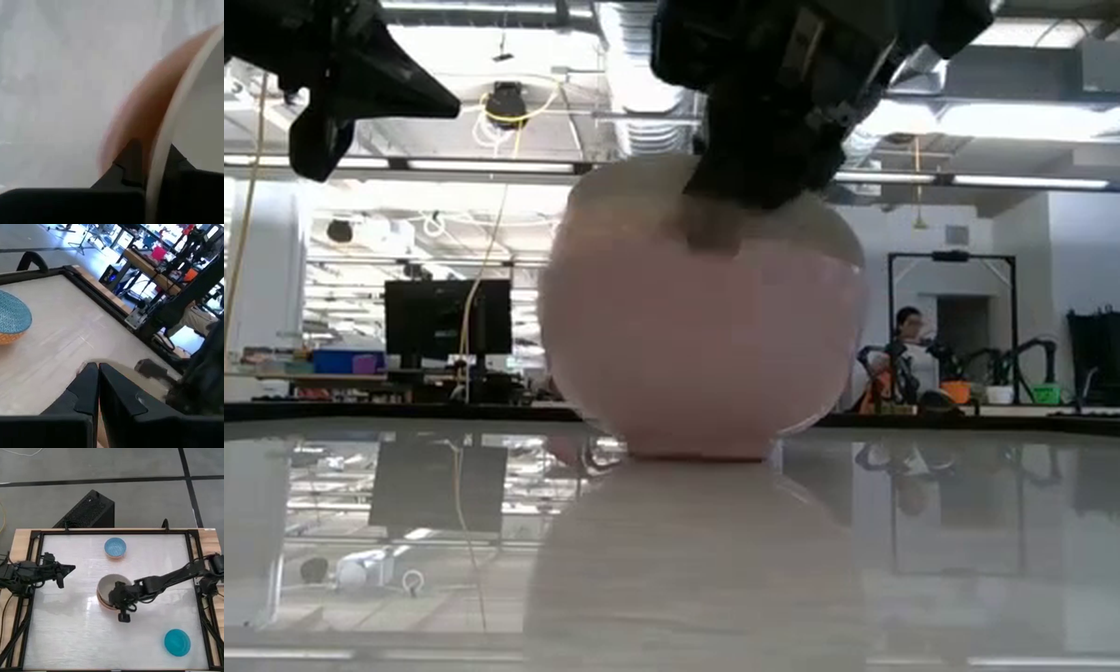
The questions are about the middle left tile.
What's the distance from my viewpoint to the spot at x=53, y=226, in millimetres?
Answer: 3453 millimetres
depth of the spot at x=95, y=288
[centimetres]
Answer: 76.5 centimetres
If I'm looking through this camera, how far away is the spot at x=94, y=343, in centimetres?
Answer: 55.9 centimetres
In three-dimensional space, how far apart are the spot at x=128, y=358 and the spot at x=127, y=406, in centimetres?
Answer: 55.7 centimetres
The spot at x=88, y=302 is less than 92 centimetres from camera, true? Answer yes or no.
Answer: yes
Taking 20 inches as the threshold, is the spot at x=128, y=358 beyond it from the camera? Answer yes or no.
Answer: yes
